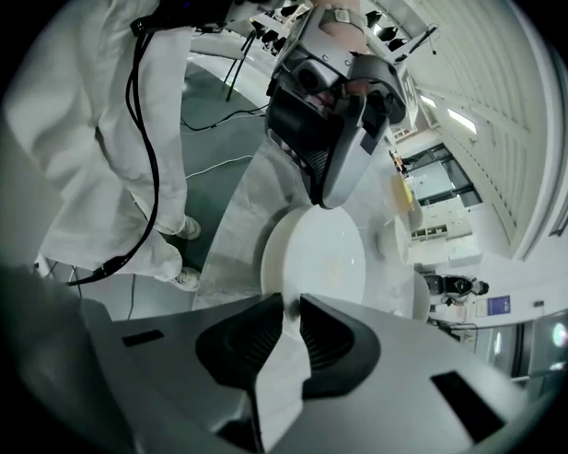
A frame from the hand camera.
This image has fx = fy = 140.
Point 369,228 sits 247mm from the camera.
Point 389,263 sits 275mm from the camera.
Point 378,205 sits 304mm from the camera.
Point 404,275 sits 336mm from the camera.
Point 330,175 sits 108mm from the camera.
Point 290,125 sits 111mm from the camera.
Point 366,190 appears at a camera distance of 280mm.
